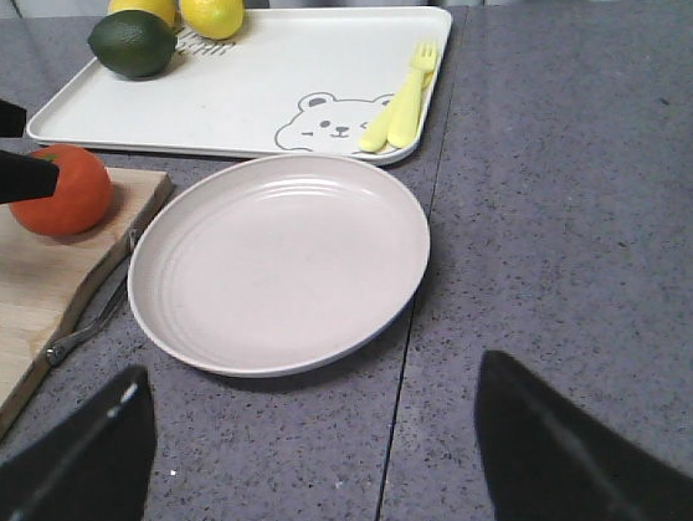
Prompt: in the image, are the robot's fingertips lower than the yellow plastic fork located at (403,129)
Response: Yes.

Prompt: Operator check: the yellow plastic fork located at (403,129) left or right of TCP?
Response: I'm going with right.

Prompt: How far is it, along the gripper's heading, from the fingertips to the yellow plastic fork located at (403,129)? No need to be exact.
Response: 399 mm from the fingertips.

